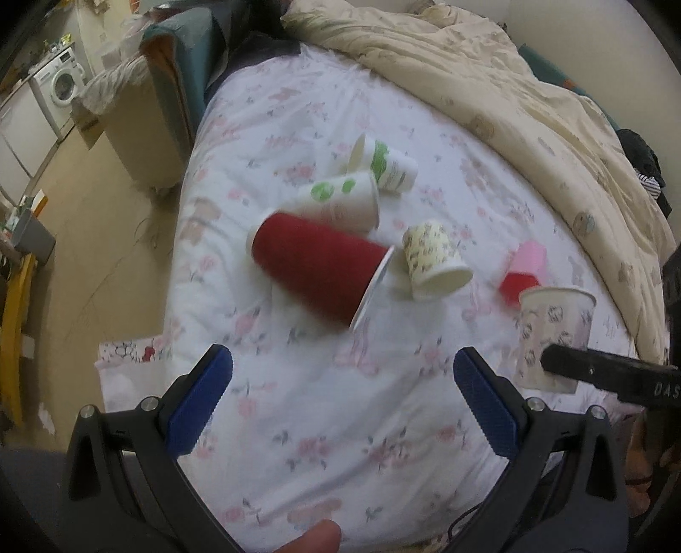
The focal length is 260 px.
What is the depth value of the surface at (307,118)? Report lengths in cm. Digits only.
39.0
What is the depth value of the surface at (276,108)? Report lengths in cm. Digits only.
38.6
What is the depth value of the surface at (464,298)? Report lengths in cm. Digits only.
30.0
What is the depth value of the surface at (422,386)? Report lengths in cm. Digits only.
24.8
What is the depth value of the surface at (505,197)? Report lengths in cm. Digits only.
38.8
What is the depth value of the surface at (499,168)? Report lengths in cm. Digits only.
41.6
